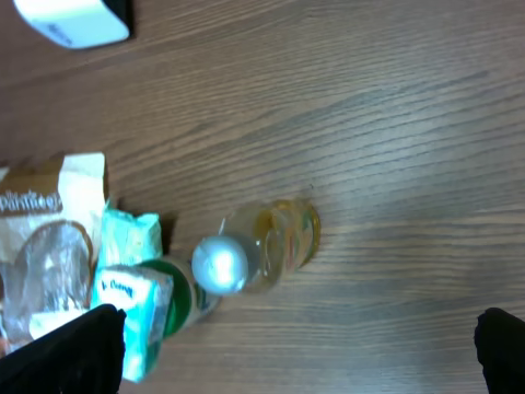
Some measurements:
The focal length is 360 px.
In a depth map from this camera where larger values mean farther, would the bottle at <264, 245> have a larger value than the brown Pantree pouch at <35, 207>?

no

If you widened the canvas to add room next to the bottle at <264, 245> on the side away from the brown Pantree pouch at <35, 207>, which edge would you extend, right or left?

right

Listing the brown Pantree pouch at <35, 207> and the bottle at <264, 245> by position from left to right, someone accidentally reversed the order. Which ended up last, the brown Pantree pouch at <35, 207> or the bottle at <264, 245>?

the brown Pantree pouch

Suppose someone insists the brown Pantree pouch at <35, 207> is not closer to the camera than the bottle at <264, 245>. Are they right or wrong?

right

